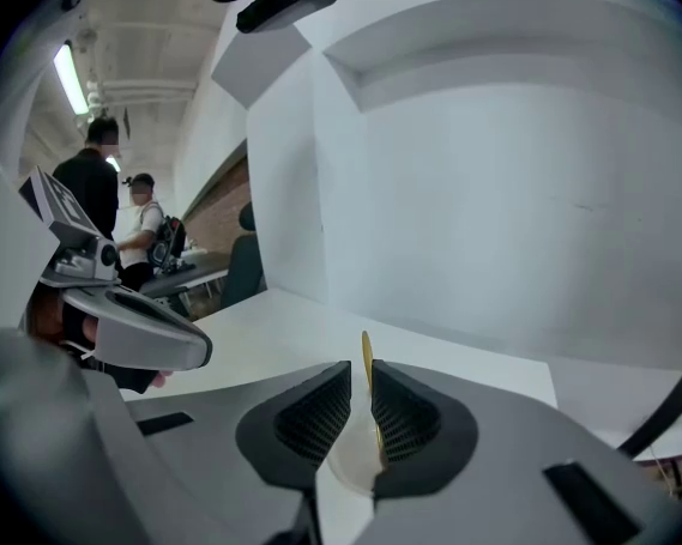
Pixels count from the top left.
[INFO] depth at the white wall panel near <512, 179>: 26.5 cm
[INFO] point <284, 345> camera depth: 36.7 cm
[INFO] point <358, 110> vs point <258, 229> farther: Point <258, 229>
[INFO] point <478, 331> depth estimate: 40.8 cm
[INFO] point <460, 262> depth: 39.9 cm
